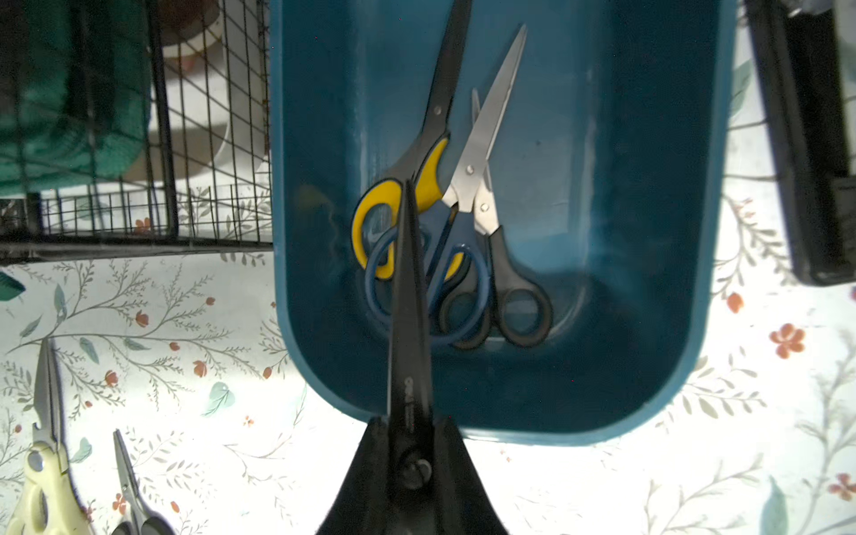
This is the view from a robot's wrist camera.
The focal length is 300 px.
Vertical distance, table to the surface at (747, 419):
0.0 centimeters
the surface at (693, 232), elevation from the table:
6.2 centimeters
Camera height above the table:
18.3 centimeters
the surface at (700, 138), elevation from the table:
6.2 centimeters
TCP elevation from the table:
9.3 centimeters
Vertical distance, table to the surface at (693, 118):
5.9 centimeters
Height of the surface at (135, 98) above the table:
9.8 centimeters
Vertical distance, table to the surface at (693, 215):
6.2 centimeters
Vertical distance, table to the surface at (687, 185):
5.8 centimeters
